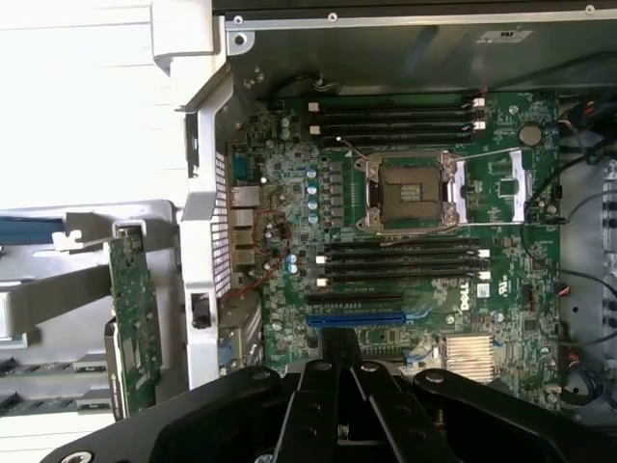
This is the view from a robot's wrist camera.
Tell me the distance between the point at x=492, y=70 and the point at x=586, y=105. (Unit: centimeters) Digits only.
11.7
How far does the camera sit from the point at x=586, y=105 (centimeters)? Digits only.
34.3
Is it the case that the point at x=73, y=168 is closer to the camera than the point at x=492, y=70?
no
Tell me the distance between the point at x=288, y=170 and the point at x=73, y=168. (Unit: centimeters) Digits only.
22.0
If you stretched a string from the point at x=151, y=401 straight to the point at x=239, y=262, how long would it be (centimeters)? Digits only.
14.8
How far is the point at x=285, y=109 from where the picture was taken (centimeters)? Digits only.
35.5
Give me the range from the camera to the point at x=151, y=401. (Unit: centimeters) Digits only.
34.0
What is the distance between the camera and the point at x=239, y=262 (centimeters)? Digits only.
34.4
